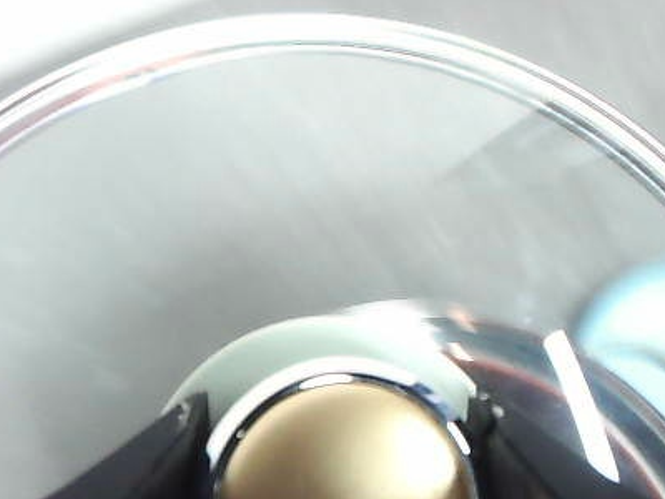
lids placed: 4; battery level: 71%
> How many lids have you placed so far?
I have placed 4 lids so far.
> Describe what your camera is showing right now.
A clear, round glass lid with a shiny gold-coloured knob fills most of the view over a grey surface, with dark gripper parts at the bottom and part of a light blue object at the right.
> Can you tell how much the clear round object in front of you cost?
No, I can't tell its price from this photo.
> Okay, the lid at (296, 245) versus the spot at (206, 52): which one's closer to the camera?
The spot at (206, 52).
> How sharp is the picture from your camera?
Somewhat blurry, with soft details.
